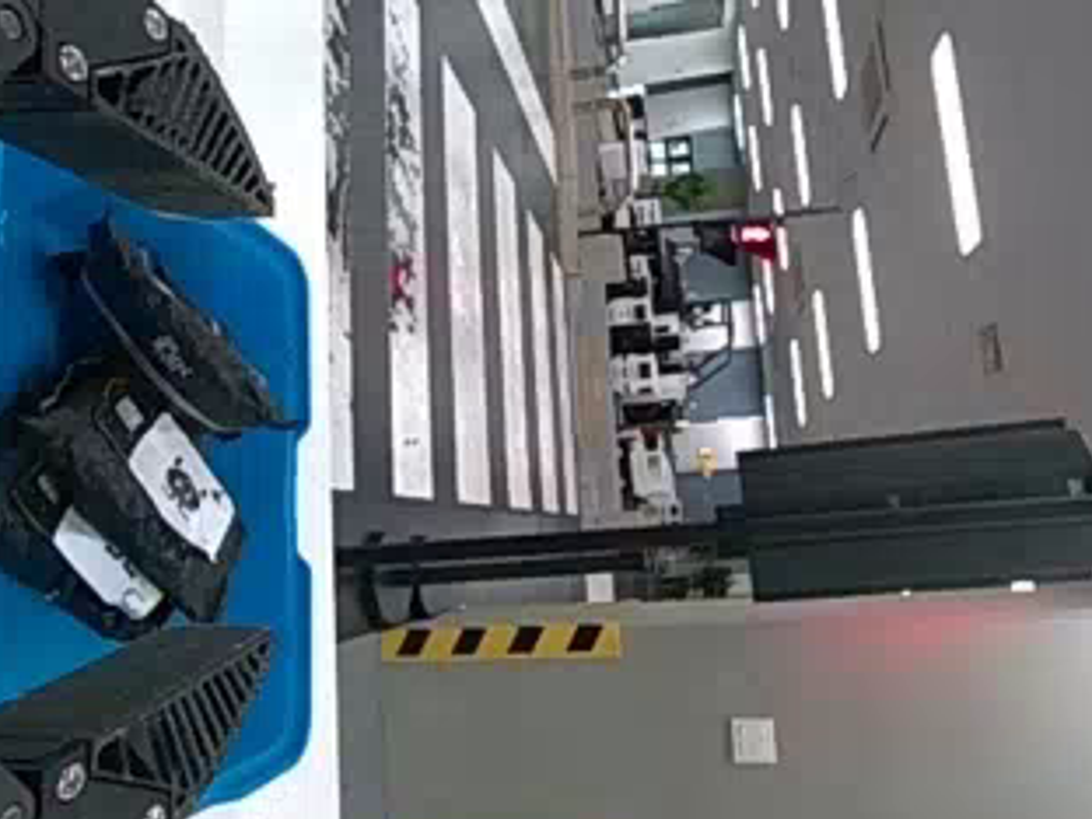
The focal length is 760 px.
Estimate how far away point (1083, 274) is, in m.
3.155
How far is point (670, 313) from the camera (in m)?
9.803
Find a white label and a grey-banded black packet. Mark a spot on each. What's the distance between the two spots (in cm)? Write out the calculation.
White label: at (187, 495), depth ≈ 38.3 cm
Grey-banded black packet: at (183, 351), depth ≈ 37.1 cm
Gap across the image ≈ 7.2 cm
Depth gap = 38.3 − 37.1 = 1.2 cm
Straight-line distance = √(gap across the image² + depth gap²) = √(7.2² + 1.2²) = 7.3 cm
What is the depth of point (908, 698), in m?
2.159
